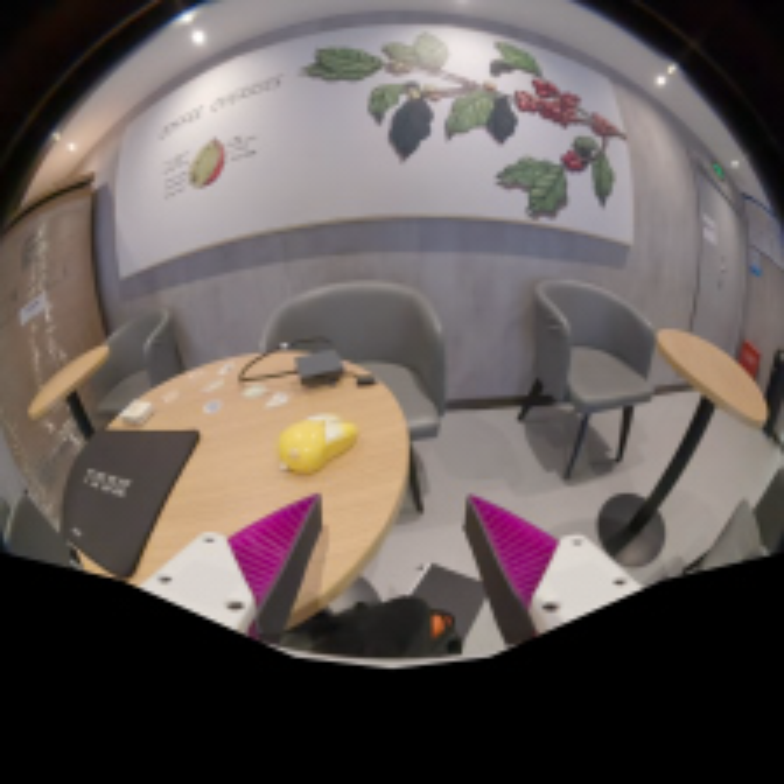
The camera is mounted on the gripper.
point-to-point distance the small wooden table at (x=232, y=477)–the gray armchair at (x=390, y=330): 38.7 inches
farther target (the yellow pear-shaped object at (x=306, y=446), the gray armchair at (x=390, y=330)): the gray armchair
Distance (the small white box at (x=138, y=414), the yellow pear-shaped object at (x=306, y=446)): 13.8 inches
